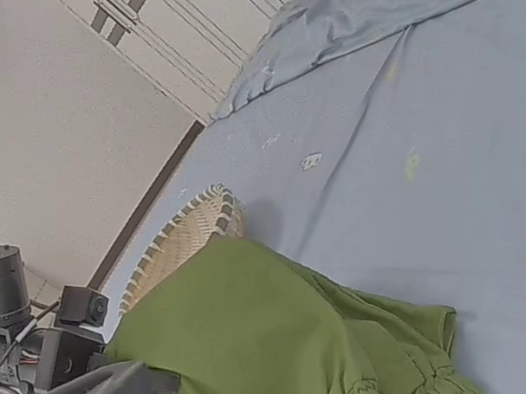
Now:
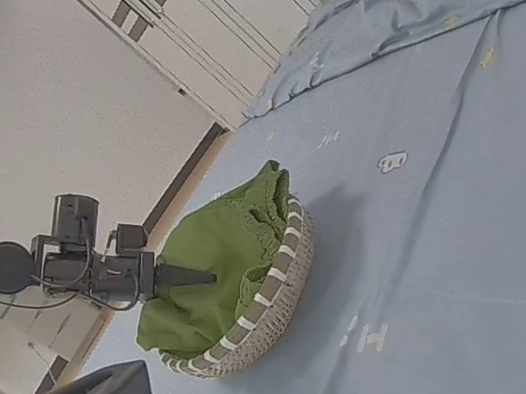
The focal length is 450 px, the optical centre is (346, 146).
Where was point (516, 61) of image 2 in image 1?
[411, 74]
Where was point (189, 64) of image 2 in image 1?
[165, 67]
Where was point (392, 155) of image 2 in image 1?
[312, 155]
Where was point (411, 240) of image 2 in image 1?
[312, 225]
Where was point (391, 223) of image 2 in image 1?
[301, 212]
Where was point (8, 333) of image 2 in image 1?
hidden
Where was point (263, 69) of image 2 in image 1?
[234, 71]
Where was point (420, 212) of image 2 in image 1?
[321, 203]
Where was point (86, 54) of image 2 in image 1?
[68, 57]
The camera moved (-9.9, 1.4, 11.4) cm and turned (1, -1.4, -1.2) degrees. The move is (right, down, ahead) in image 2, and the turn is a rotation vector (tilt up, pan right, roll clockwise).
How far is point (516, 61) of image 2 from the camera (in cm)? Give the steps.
Same point in image 1: (411, 74)
Lens distortion: too large to triangulate
Estimated depth ≈ 54.1 cm
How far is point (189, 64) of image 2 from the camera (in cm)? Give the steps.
Same point in image 1: (165, 67)
Lens distortion: too large to triangulate
Estimated depth ≈ 222.6 cm
